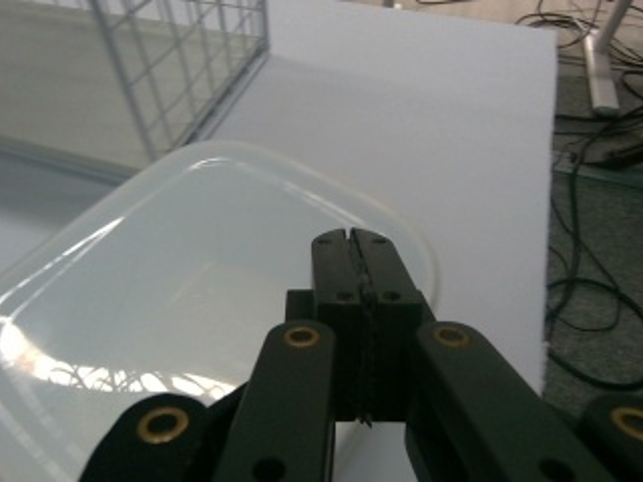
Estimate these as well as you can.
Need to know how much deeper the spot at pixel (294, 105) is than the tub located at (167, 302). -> Around 9.3 cm, I think.
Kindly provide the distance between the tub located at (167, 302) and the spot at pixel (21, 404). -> approx 6.8 cm
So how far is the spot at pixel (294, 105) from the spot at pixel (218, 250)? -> It's about 12.6 cm.
